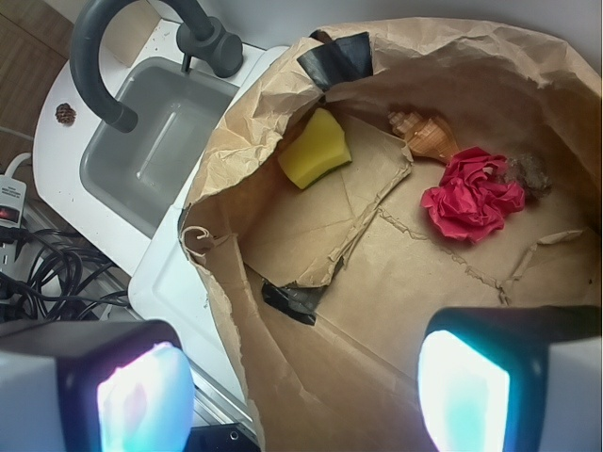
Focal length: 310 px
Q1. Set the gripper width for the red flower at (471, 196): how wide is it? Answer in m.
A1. 0.054 m

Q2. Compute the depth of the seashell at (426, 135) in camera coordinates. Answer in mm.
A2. 216 mm

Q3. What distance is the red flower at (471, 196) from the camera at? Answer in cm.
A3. 18.4 cm

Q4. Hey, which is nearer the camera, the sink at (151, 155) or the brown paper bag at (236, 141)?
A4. The brown paper bag

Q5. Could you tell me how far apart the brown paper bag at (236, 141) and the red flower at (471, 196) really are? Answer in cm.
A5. 14.4 cm

